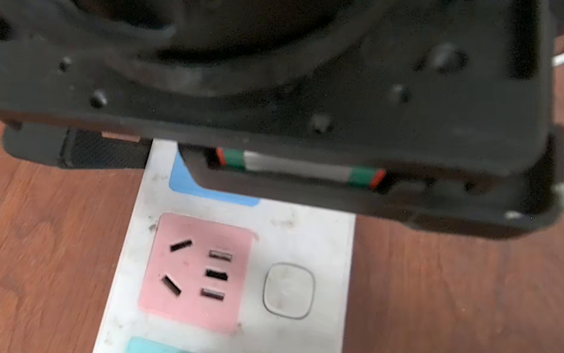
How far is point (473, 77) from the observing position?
71 mm

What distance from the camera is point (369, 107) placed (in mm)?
69

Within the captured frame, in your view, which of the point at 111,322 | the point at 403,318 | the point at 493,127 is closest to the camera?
the point at 493,127

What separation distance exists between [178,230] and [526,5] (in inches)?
4.15

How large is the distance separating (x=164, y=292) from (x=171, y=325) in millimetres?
11

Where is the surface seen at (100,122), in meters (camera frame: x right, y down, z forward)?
(-0.033, -0.009, 0.068)

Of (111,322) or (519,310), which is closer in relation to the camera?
(111,322)

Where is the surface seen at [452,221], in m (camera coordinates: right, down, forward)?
(0.028, 0.008, 0.079)

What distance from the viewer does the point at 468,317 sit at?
162mm

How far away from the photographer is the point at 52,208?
171 millimetres

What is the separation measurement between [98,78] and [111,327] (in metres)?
0.087

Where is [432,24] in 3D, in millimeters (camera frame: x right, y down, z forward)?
(23, -23, 75)

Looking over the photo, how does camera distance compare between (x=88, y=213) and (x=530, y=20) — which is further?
(x=88, y=213)

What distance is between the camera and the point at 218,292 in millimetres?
130

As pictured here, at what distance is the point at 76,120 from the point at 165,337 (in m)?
0.079

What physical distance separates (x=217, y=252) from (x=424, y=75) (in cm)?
8.7

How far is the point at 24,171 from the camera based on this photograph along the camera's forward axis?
17.9 centimetres

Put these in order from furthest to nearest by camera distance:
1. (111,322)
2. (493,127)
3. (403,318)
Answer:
(403,318) > (111,322) > (493,127)

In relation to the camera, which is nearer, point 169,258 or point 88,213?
point 169,258

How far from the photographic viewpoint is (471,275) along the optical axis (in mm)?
169

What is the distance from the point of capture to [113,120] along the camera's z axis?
68 millimetres

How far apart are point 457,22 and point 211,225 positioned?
0.299 feet

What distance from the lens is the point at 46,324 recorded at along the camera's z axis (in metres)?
0.150
